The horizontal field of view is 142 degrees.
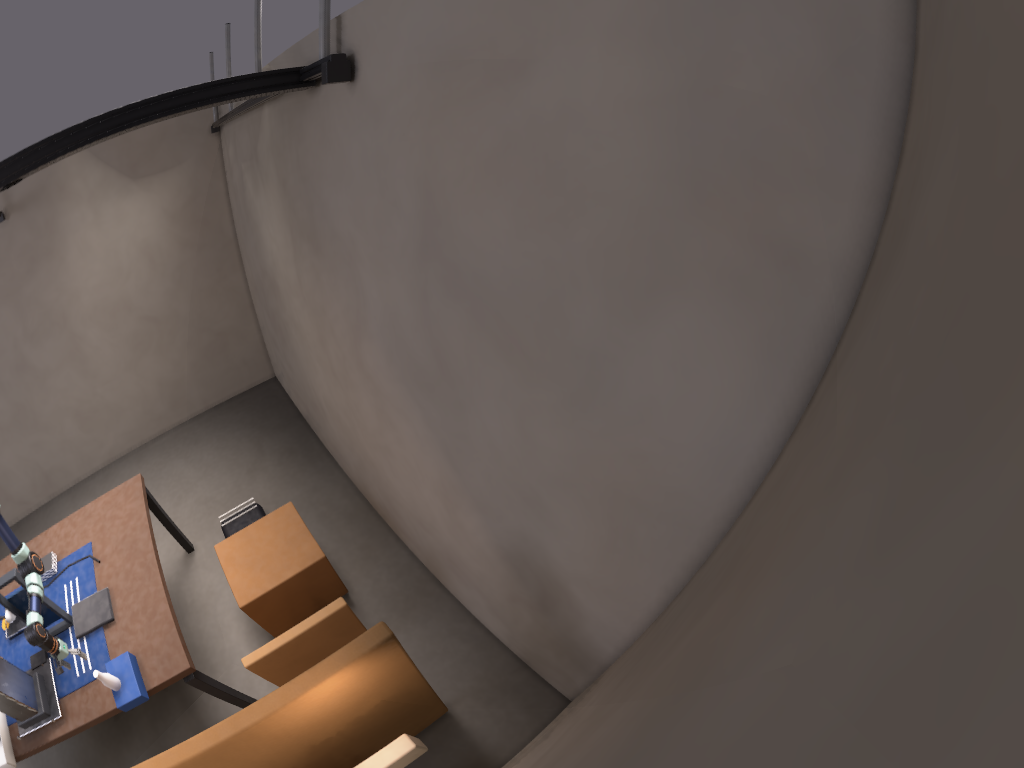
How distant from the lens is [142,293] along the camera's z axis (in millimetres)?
2340

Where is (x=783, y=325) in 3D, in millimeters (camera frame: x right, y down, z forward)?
(331, -71, 428)

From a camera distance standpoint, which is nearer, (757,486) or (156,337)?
(757,486)

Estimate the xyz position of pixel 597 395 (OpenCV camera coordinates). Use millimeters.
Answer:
(149, 20, 713)

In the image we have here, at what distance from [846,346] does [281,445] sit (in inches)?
137.12

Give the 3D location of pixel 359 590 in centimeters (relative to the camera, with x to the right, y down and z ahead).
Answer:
(-89.2, 120.7, 210.5)

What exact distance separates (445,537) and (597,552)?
0.967m

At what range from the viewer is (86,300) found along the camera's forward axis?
76.95 inches

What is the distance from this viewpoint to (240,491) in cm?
256.1

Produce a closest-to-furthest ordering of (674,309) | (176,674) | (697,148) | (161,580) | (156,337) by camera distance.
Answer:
(697,148) < (674,309) < (176,674) < (161,580) < (156,337)

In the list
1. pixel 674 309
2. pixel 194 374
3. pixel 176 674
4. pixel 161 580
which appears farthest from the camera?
pixel 194 374

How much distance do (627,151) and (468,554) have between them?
1537 mm

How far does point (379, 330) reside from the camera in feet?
4.173

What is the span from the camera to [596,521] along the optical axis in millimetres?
870

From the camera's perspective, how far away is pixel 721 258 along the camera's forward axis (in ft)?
1.489

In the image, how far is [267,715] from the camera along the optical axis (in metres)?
0.569

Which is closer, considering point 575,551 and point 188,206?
point 575,551

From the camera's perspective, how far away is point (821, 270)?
1.198 feet

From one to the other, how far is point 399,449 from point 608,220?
132.1 centimetres

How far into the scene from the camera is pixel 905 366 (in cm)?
10.6

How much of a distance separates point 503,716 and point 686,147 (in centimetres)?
227.5

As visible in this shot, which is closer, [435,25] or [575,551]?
[435,25]

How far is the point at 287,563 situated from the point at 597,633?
1541 millimetres
